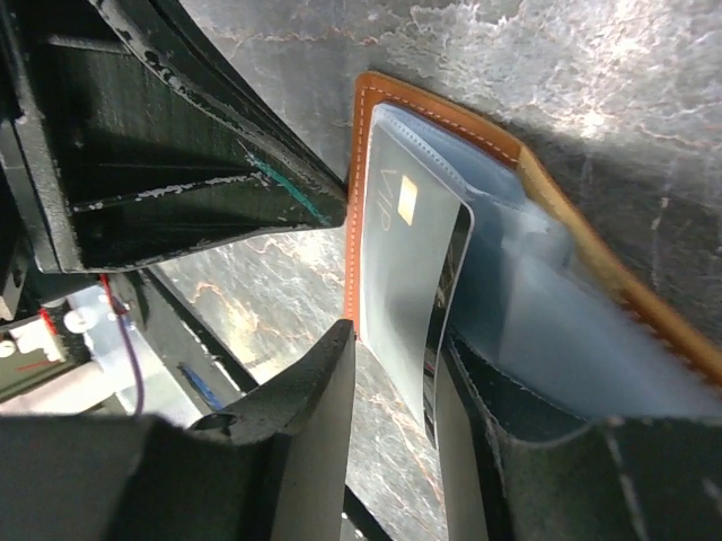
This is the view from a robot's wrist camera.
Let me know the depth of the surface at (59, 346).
around 136.4 cm
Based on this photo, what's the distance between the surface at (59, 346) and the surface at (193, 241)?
around 145.0 cm
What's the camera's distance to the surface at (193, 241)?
around 14.8 cm
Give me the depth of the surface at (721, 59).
around 7.7 cm
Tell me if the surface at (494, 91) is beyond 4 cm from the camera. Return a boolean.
true
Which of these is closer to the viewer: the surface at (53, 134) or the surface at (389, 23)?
the surface at (53, 134)
